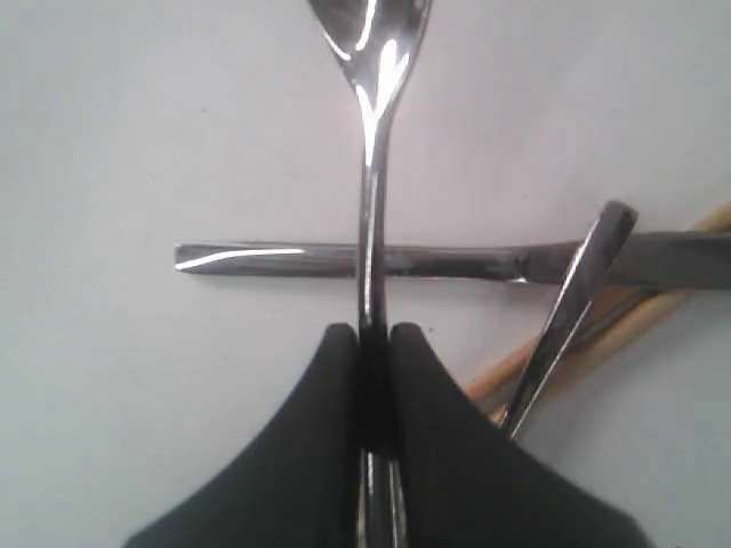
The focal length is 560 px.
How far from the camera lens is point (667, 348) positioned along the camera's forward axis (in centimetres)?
18.2

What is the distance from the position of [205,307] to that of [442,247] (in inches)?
3.32

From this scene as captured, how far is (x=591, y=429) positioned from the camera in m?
0.18

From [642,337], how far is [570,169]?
0.06 meters

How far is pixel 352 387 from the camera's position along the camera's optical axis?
0.10 m

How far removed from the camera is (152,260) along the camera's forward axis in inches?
7.77

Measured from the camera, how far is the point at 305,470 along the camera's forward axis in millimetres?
76

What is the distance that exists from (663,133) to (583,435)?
101 mm

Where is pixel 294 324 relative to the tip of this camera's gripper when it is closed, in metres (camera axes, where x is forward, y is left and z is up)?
(0.072, 0.026, 0.007)

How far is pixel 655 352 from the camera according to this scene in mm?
182

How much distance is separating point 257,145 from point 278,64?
29 mm

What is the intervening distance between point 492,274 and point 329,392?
0.324ft

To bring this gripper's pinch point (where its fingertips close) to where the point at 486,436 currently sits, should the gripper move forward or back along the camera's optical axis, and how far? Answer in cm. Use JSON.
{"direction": "back", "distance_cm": 3.6}

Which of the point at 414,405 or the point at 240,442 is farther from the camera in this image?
the point at 240,442

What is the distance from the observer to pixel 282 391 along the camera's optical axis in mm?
192

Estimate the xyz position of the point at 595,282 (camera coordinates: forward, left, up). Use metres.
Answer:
(0.173, -0.071, -0.010)

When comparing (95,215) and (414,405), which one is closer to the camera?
(414,405)

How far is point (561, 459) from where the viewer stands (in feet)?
0.60

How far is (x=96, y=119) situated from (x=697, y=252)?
8.01 inches

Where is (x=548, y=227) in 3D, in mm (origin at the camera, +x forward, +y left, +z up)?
(184, -60, 7)

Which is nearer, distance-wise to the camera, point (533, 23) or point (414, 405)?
point (414, 405)

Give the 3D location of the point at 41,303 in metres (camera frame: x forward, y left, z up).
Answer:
(0.201, 0.114, -0.019)

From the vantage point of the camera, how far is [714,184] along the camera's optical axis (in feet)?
0.59

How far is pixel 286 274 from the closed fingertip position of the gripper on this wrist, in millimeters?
80

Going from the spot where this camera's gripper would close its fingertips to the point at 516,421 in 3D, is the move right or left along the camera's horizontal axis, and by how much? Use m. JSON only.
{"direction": "right", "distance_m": 0.047}
